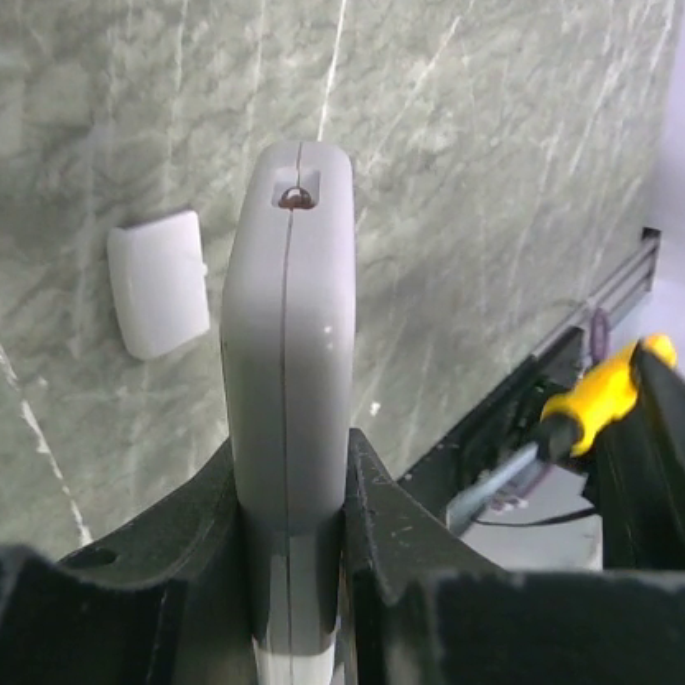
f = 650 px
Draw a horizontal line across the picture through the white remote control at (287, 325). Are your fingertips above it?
No.
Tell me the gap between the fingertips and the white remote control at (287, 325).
I estimate 7.4 centimetres.
